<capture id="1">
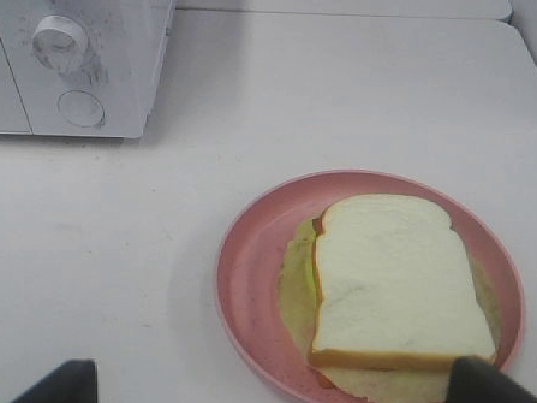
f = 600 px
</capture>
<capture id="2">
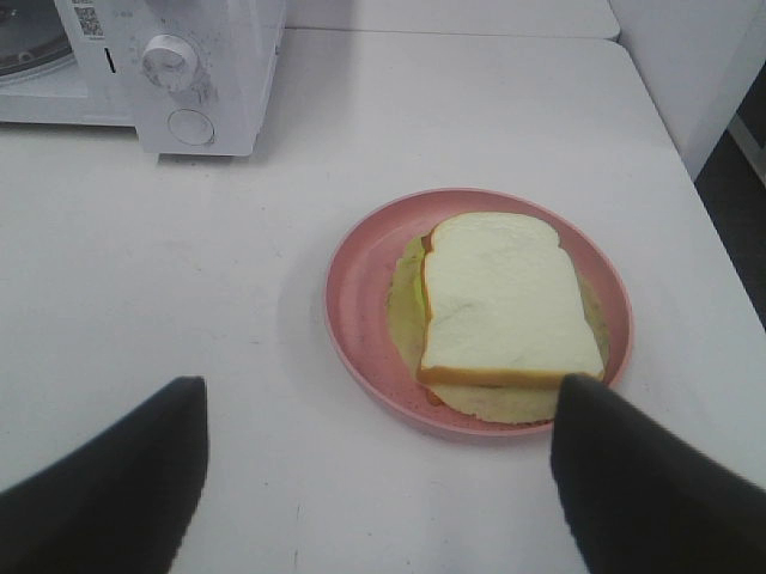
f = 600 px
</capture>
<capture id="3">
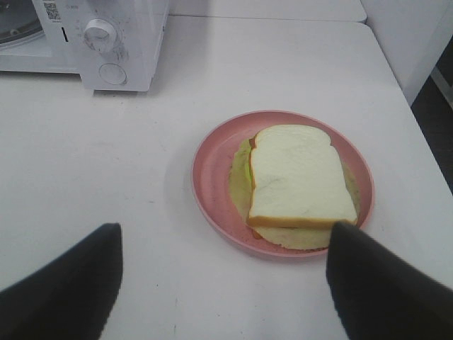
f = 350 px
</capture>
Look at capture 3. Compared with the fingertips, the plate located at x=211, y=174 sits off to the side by 0.4 inches to the left.
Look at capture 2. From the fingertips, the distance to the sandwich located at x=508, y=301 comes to 10.6 inches.
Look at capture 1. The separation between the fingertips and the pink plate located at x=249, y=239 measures 12.8 inches.
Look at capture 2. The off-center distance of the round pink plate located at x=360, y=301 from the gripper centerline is 0.4 inches to the left.
